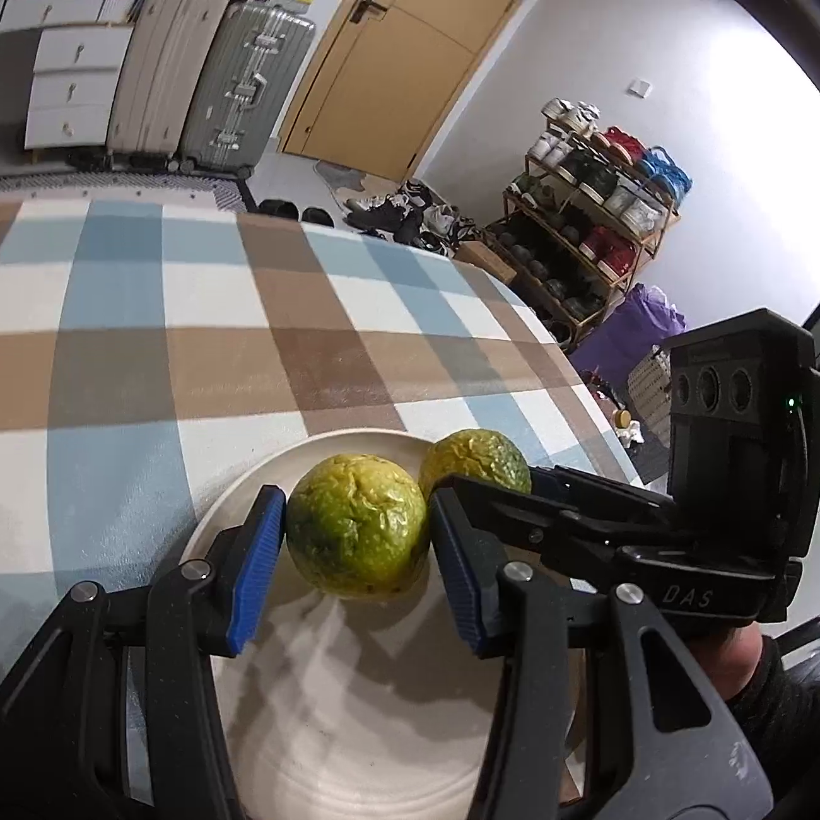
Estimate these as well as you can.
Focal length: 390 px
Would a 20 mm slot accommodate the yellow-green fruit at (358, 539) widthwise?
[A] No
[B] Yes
[A]
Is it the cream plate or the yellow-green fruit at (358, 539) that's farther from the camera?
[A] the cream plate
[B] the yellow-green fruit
[A]
